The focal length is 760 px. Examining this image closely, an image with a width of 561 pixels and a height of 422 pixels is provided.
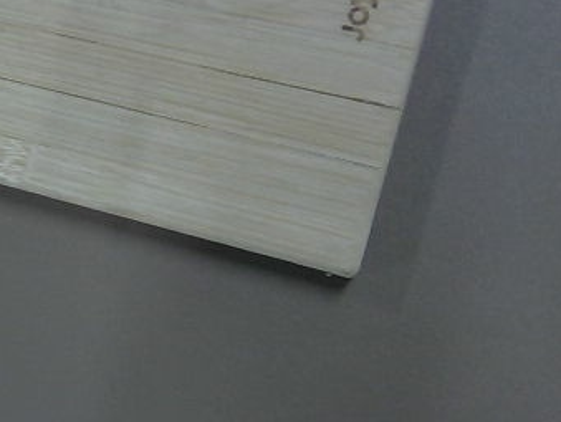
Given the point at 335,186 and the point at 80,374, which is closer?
the point at 335,186

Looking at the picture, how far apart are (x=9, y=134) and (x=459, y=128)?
0.175m

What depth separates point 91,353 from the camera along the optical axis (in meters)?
0.306

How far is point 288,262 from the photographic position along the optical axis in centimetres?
28.7

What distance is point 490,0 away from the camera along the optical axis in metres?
0.297

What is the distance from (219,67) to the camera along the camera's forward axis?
11.47 inches

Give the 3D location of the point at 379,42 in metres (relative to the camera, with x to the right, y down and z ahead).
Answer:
(0.035, -0.061, 0.285)

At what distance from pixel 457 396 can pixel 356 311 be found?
47 mm

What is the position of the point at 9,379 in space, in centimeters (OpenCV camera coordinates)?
(-11.3, 7.1, 30.9)

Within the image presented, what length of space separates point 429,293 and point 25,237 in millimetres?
164

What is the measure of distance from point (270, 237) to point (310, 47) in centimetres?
7.2

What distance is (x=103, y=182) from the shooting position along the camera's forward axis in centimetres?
29.4

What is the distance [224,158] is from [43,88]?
0.262ft

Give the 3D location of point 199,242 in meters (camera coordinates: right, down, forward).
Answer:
(-0.032, 0.013, 0.304)

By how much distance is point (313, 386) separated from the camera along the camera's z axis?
295mm

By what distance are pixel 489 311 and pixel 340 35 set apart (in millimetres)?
115

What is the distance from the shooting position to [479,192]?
29.3 cm

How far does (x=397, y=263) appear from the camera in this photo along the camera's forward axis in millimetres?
295

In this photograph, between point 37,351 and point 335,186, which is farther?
point 37,351

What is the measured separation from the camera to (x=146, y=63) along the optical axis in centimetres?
29.5

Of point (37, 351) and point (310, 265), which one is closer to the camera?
point (310, 265)
